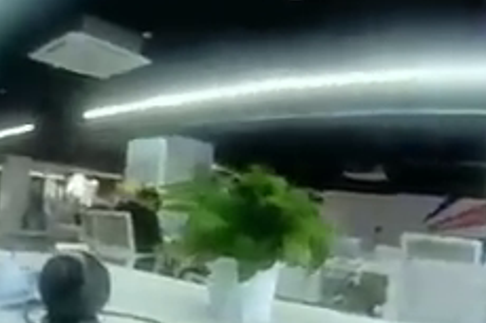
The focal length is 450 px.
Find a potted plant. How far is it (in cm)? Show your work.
Location: (252, 222)
Endpoints: (202, 263), (313, 200)
Size in pixels = sqrt((313 - 202)**2 + (263 - 200)**2) = 128 px
Actual size ~ 24.9 cm
Depth = focal length * actual size / size in pixels = 450 * 24.9 / 128 = 87.5 cm
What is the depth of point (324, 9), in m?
2.991
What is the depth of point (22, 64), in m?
4.347
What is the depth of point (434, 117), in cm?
439.8
